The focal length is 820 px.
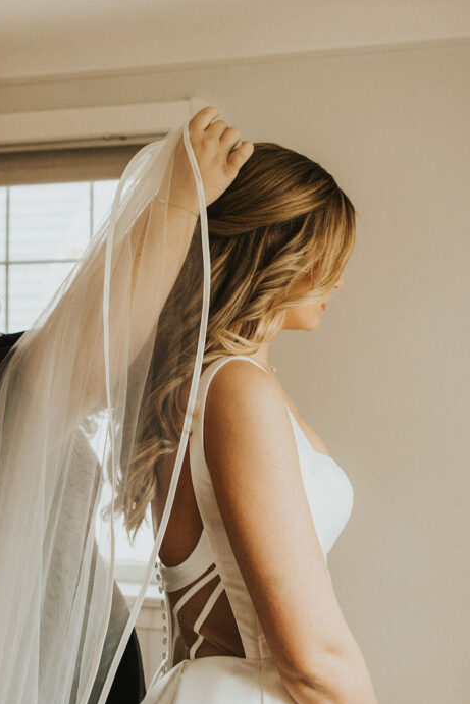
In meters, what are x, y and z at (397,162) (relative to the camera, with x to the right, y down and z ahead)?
(0.45, -0.53, 2.26)

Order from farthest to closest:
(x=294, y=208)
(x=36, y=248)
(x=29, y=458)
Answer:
(x=36, y=248) > (x=294, y=208) > (x=29, y=458)

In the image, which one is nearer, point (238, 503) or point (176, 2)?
point (238, 503)

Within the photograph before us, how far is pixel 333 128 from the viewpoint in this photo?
7.61 ft

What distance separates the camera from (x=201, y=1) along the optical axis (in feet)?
7.31

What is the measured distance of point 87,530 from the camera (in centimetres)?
87

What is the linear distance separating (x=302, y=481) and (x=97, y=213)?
1748 mm

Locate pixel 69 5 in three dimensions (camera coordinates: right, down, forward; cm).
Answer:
(-47, -98, 227)

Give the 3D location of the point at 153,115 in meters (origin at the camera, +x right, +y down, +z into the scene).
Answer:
(-0.25, -0.71, 2.44)

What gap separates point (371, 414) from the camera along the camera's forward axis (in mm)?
2249

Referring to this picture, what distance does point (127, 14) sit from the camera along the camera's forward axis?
232 cm

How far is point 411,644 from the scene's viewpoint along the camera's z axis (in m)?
2.20

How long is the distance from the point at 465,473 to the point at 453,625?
39 centimetres

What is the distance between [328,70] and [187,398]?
1.67 meters

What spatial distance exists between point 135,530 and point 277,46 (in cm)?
176

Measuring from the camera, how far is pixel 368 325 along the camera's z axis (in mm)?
2261

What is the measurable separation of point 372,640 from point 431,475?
18.2 inches

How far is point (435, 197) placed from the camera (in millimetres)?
2221

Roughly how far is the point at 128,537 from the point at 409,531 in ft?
4.59

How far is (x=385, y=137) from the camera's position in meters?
2.27

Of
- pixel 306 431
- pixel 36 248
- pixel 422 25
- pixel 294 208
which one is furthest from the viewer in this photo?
pixel 36 248

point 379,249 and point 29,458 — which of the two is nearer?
point 29,458
